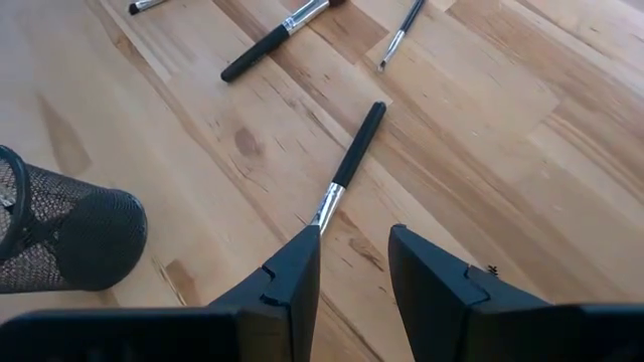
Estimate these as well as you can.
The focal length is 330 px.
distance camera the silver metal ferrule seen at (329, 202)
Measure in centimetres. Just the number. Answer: 23.4
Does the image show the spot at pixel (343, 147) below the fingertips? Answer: no
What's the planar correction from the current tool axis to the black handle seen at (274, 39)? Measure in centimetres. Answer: left by 5.9; up by 7.3
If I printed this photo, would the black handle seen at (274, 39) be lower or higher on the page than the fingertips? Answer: higher
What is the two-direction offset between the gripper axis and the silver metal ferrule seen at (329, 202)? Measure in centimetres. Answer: left by 1.0; down by 4.0
